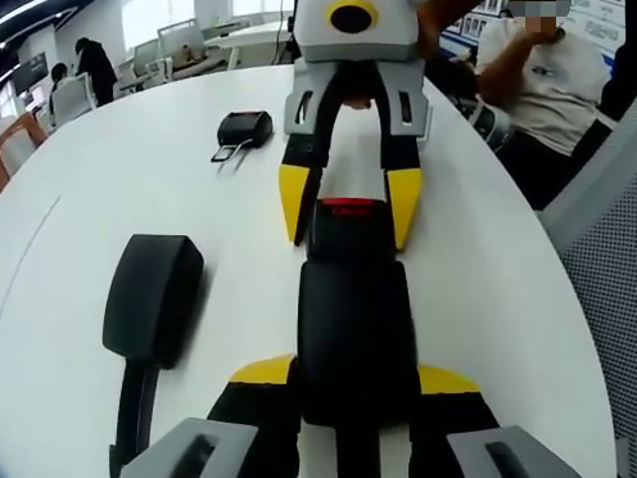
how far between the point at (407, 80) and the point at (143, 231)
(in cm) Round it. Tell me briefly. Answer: About 23 centimetres.
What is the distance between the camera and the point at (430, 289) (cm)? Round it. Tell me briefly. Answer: It's roughly 15 centimetres from the lens.
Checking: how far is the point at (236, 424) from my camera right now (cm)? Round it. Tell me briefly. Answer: Looks like 7 centimetres.
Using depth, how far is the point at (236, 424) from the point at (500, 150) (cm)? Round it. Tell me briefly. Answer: I get 100 centimetres.
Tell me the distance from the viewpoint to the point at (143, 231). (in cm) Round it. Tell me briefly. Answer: Estimated at 19 centimetres.
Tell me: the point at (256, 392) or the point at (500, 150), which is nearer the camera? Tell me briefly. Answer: The point at (256, 392) is closer to the camera.
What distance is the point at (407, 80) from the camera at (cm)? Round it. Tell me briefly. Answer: Around 15 centimetres.
